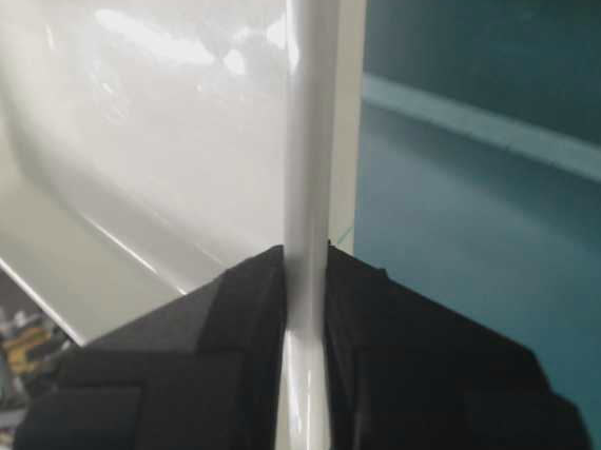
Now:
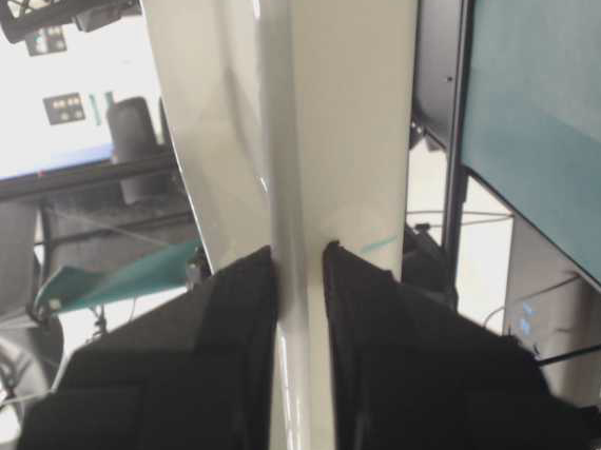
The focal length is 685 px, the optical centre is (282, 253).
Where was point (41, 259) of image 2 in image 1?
out of view
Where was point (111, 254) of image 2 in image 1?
out of view
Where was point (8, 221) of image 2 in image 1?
out of view
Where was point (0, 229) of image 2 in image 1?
out of view
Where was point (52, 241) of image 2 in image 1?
out of view
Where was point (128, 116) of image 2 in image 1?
out of view
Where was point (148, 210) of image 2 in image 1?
out of view
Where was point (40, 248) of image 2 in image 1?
out of view
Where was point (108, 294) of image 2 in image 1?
out of view
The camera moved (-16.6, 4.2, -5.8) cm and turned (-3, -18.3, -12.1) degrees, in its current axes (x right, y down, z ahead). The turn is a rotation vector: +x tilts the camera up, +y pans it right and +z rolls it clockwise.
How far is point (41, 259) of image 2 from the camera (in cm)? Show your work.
In image 1: out of view, so can't triangulate
Depth by eye ~ 338.2 cm
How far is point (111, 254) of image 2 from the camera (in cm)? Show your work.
In image 1: out of view, so can't triangulate
Depth by eye ~ 344.7 cm
